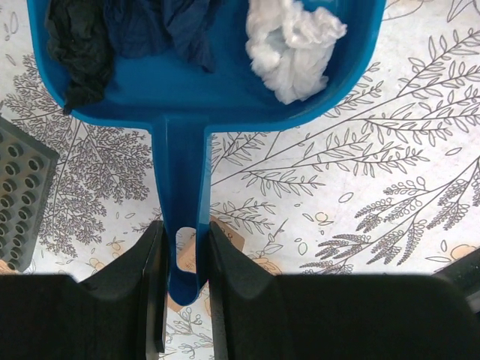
In this gripper camera view, is the dustpan handle too wide to fit between fingers that open to 4.2 cm?
a: No
b: Yes
a
Which direction must the bright blue plastic dustpan be moved, horizontally, to be centred in the photograph?
a: left
b: right
b
